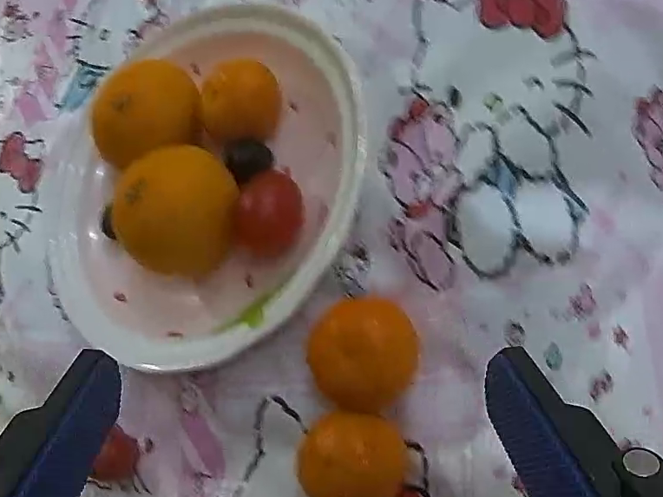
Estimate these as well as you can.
Tell me the width of the red cherry tomato at (268,217) in the real world. 3.0 cm
